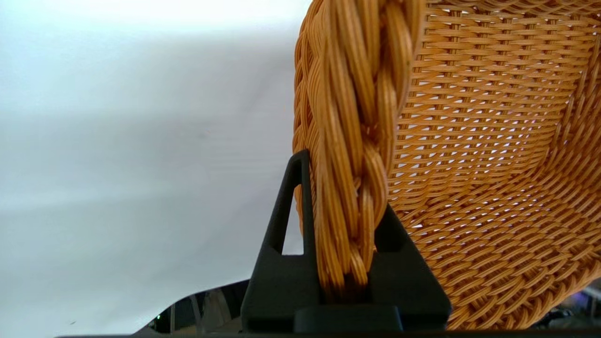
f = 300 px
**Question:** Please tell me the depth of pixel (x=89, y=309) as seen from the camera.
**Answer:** Looks like 20.5 centimetres.

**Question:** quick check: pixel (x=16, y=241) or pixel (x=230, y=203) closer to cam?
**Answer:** It looks like pixel (x=16, y=241) is nearer.

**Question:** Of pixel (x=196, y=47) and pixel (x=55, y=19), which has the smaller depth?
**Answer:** Pixel (x=55, y=19), by the look of it.

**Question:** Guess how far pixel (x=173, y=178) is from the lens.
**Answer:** Approximately 21.3 centimetres.

